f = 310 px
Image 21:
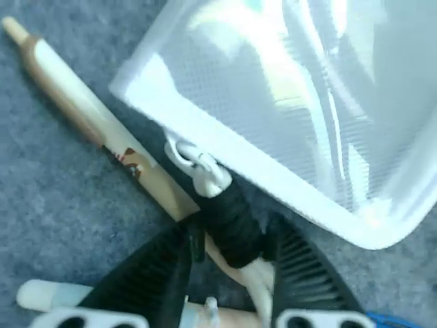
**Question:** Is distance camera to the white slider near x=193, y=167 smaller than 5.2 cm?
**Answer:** no

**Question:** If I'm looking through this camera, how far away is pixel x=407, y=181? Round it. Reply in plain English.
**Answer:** 14 cm, roughly.

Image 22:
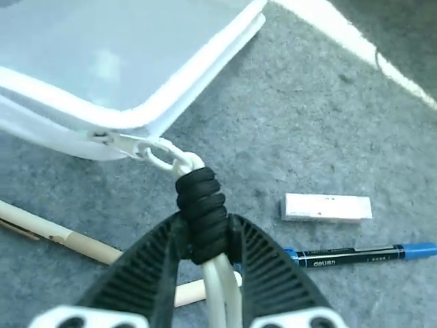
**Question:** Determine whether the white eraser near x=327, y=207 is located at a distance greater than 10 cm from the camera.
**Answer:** yes

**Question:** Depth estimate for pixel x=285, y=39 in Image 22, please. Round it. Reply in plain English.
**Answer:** Its depth is about 27 cm.

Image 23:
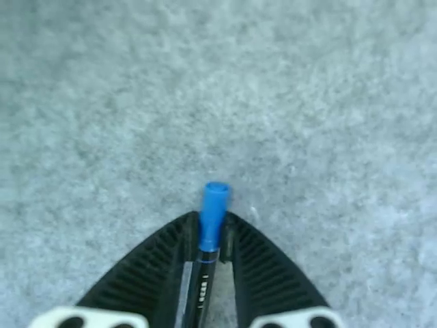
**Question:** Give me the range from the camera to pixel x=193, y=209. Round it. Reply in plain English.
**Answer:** 12 cm, roughly.

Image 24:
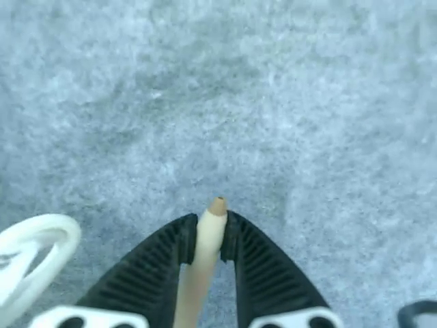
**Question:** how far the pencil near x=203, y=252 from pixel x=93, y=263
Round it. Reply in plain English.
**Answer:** approx 10 cm

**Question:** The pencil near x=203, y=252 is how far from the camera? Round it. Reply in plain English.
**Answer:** Its depth is about 12 cm.

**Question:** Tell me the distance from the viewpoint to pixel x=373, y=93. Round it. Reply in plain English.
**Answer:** Maybe 15 cm.

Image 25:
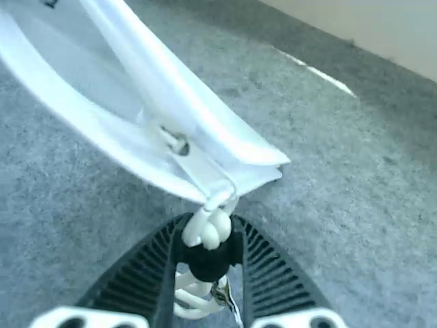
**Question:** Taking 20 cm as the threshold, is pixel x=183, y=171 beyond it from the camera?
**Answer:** no

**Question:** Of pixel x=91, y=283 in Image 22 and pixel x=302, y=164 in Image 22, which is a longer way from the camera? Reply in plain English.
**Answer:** pixel x=302, y=164 in Image 22

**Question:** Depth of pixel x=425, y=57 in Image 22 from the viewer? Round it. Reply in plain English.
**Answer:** Somewhere near 27 cm.

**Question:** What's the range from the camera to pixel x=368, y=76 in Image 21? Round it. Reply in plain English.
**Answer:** About 13 cm from the camera.

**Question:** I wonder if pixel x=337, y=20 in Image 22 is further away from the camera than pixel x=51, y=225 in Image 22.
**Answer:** yes

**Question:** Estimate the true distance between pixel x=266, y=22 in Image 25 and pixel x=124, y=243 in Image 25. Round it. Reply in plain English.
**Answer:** About 36 cm.

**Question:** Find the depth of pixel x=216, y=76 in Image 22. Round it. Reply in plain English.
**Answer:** Its depth is about 26 cm.

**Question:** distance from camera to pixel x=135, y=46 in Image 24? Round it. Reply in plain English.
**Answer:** About 14 cm from the camera.

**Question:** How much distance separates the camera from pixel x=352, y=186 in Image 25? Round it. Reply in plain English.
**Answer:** 26 cm, roughly.

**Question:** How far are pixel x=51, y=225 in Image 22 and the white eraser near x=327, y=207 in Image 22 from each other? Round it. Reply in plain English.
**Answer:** Roughly 19 cm in a straight line.

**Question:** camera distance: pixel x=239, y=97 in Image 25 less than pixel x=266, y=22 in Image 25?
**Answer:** yes

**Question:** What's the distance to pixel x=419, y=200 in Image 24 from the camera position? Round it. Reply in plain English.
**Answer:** Maybe 17 cm.

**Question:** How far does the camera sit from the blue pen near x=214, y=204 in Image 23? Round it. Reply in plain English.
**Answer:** The blue pen near x=214, y=204 in Image 23 sits about 11 cm away.

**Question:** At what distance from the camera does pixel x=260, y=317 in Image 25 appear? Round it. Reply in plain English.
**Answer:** Estimated at 8 cm.

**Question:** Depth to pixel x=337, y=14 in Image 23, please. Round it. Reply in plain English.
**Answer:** About 10 cm.

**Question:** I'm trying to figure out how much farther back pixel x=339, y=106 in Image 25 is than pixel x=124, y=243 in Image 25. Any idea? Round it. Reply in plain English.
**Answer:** I'd say 11 cm.

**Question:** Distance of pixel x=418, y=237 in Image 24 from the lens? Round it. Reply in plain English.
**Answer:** Somewhere near 18 cm.

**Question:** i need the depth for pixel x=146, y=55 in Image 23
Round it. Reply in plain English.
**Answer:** Depth: 10 cm.

